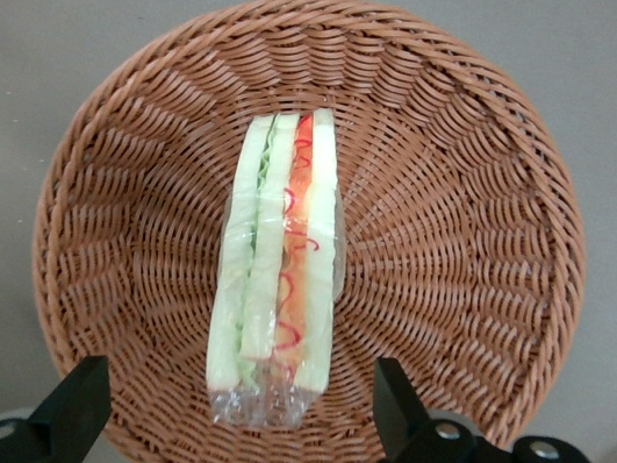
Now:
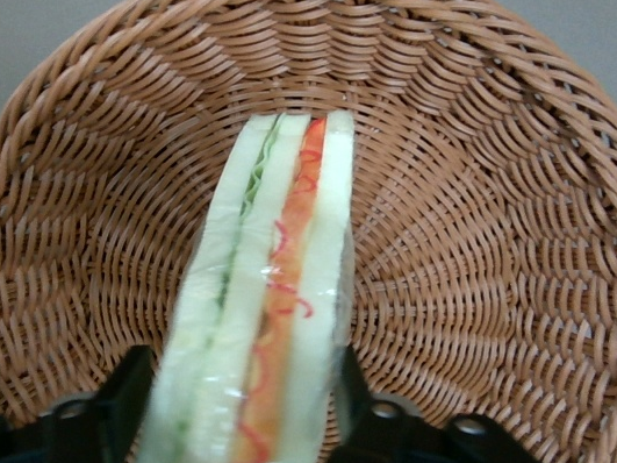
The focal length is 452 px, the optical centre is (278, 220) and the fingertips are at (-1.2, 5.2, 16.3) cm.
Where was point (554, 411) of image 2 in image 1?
[509, 337]
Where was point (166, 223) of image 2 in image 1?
[192, 206]
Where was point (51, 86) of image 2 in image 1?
[106, 103]
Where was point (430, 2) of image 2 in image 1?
[378, 24]
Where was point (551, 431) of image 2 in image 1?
[507, 353]
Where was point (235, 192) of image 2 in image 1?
[251, 172]
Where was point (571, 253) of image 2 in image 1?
[509, 208]
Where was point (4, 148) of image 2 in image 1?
[73, 150]
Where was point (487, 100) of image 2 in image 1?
[431, 93]
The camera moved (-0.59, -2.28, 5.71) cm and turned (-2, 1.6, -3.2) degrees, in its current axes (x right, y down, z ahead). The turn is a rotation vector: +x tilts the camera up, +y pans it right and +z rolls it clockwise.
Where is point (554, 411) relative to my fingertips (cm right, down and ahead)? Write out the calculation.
Same point in image 1: (509, 337)
Lens distortion: small
With the camera's turn undone = (509, 337) rotated by (2, -1.6, 3.2) degrees = (485, 331)
Disparity in y = 331 − 411 = -80 px
Pixels from centre = 331 − 220 = 111 px
Depth = (focal length × move down − pixels from centre × move ahead) ÷ disparity = (452 × (-2.28) − 111 × 5.71) ÷ (-80) = (-1030.56 − 633.81) ÷ (-80) = -1664.37 ÷ (-80) = 20.8 cm
Right of the camera = (x − centre x) × depth ÷ focal length = (554 − 278) × 20.8 ÷ 452 = 12.7 cm
Down from the camera = (y − centre y) × depth ÷ focal length = (411 − 220) × 20.8 ÷ 452 = 8.8 cm
Offset = (right, down, depth) − fingertips = (12.7, 8.8, 20.8) − (-1.2, 5.2, 16.3) = (13.9, 3.6, 4.5) cm
Between the fingers? no
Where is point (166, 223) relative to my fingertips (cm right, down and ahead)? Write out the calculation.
Same point in image 1: (192, 206)
Lens distortion: small
With the camera's turn undone = (192, 206) rotated by (2, -1.6, 3.2) degrees = (180, 185)
Disparity in y = 185 − 223 = -38 px
Pixels from centre = 185 − 220 = -35 px
Depth = (focal length × move down − pixels from centre × move ahead) ÷ disparity = (452 × (-2.28) − (-35) × 5.71) ÷ (-38) = (-1030.56 − (-199.85)) ÷ (-38) = -830.71 ÷ (-38) = 21.9 cm
Right of the camera = (x − centre x) × depth ÷ focal length = (166 − 278) × 21.9 ÷ 452 = -5.4 cm
Down from the camera = (y − centre y) × depth ÷ focal length = (223 − 220) × 21.9 ÷ 452 = 0.1 cm
Offset = (right, down, depth) − fingertips = (-5.4, 0.1, 21.9) − (-1.2, 5.2, 16.3) = (-4.2, -5.1, 5.6) cm
Between the fingers? no
